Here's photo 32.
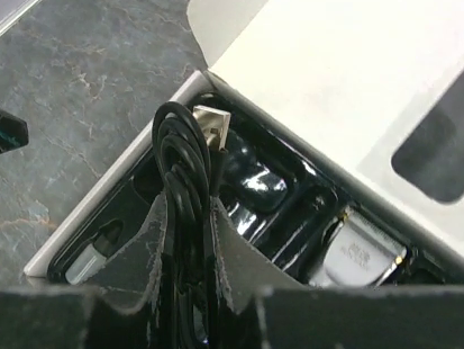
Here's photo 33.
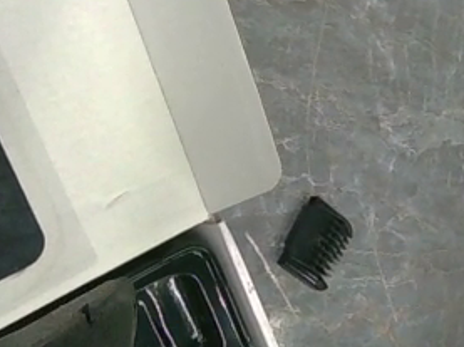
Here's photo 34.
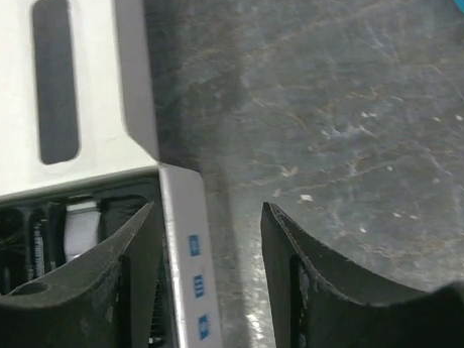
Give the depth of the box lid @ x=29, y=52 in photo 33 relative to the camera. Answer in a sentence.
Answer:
The distance from the camera to the box lid @ x=29, y=52 in photo 33 is 27.0 centimeters.
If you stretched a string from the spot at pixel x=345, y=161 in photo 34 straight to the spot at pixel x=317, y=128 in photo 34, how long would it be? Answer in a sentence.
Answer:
The segment joining the spot at pixel x=345, y=161 in photo 34 and the spot at pixel x=317, y=128 in photo 34 has a length of 3.3 centimeters.
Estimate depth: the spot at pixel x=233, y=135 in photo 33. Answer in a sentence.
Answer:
The spot at pixel x=233, y=135 in photo 33 lies at roughly 27.7 centimeters from the camera.
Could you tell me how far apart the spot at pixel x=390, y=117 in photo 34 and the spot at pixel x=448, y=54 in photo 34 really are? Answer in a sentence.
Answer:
The spot at pixel x=390, y=117 in photo 34 and the spot at pixel x=448, y=54 in photo 34 sit about 5.7 centimeters from each other.
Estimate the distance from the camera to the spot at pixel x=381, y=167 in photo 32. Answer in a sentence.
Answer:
The spot at pixel x=381, y=167 in photo 32 appears at a camera distance of 28.3 centimeters.
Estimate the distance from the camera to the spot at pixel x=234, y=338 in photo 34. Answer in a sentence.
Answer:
The camera is separated from the spot at pixel x=234, y=338 in photo 34 by 31.7 centimeters.
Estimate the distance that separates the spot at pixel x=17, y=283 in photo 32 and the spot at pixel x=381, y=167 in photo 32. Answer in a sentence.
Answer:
A straight line from the spot at pixel x=17, y=283 in photo 32 to the spot at pixel x=381, y=167 in photo 32 would be 32.7 centimeters long.
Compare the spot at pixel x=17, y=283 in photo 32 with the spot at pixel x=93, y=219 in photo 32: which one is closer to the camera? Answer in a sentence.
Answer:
Between the spot at pixel x=17, y=283 in photo 32 and the spot at pixel x=93, y=219 in photo 32, the one closer to the camera is the spot at pixel x=93, y=219 in photo 32.
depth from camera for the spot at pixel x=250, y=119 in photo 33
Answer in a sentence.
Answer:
The spot at pixel x=250, y=119 in photo 33 has a depth from the camera of 26.6 centimeters.
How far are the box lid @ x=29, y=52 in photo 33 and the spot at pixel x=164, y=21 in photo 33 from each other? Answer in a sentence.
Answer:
The spot at pixel x=164, y=21 in photo 33 lies at a distance from the box lid @ x=29, y=52 in photo 33 of about 5.4 centimeters.
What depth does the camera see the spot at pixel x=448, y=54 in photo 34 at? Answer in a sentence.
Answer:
Along the camera's viewing axis, the spot at pixel x=448, y=54 in photo 34 is 27.4 centimeters out.
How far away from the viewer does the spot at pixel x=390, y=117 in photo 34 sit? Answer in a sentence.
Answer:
In camera coordinates, the spot at pixel x=390, y=117 in photo 34 has a depth of 28.5 centimeters.
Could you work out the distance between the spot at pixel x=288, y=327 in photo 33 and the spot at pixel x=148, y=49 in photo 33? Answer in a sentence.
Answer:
The direct distance between the spot at pixel x=288, y=327 in photo 33 and the spot at pixel x=148, y=49 in photo 33 works out to 20.0 centimeters.
